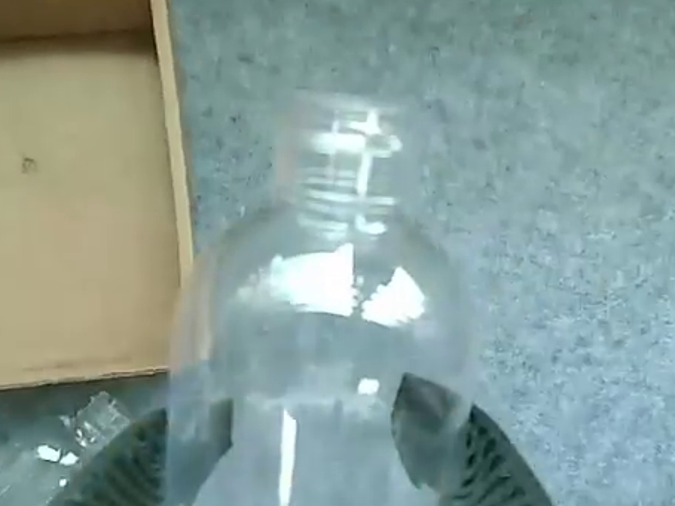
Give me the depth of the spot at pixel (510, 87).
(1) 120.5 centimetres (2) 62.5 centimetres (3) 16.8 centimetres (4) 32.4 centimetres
(4)
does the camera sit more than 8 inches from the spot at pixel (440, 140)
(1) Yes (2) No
(1)
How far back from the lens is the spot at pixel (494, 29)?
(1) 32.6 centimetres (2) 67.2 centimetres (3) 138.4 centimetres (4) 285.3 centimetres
(1)
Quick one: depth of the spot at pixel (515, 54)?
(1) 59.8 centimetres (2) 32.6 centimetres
(2)
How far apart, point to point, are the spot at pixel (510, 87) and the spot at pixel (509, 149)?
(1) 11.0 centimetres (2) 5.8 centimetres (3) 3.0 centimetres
(3)
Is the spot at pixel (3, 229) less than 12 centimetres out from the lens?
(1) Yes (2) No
(2)
